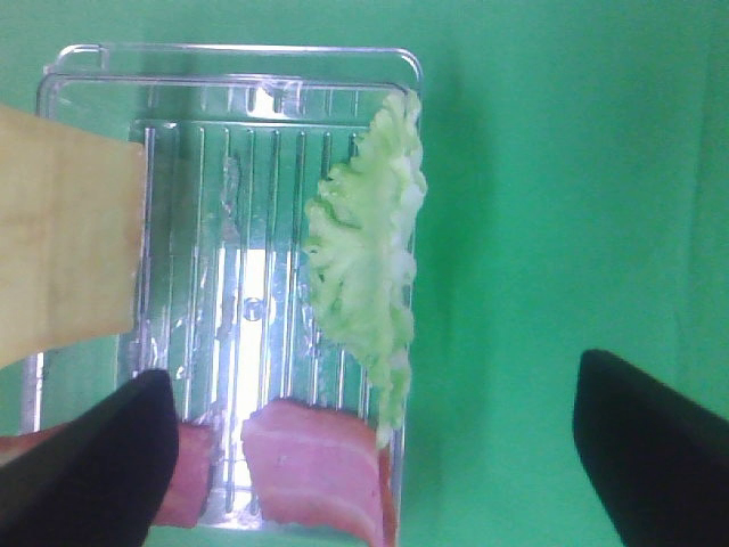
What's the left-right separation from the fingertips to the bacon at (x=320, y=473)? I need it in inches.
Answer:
left: 0.7
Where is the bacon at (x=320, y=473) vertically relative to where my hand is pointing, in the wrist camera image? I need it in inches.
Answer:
down: 3.9
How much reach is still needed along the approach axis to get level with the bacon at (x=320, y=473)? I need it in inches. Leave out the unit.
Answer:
3.5
